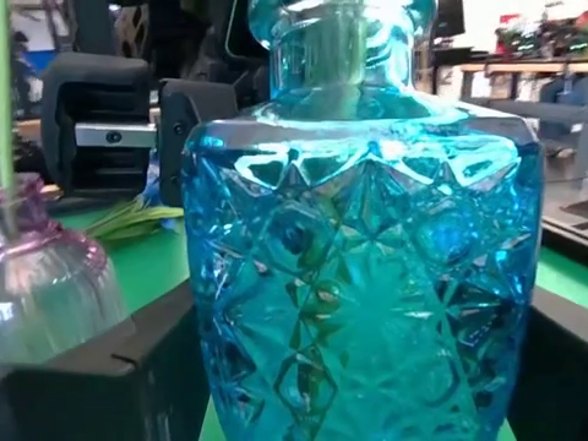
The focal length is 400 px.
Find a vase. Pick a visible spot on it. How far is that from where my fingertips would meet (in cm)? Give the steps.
Where the fingertips would meet: at (340, 288), depth ≈ 10.9 cm
Vase: at (365, 185), depth ≈ 6.6 cm
Ahead = object depth - fingertip depth = 6.6 - 10.9 = -4.3 cm
Right of the fingertips ≈ 0.0 cm
Down from the fingertips ≈ -2.4 cm
Straight-line distance = √(ahead² + right² + down²) = √((-4.3)² + 0.0² + (-2.4)²) = 4.9 cm
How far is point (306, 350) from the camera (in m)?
0.07
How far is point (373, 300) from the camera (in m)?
0.07
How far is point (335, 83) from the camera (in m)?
0.08
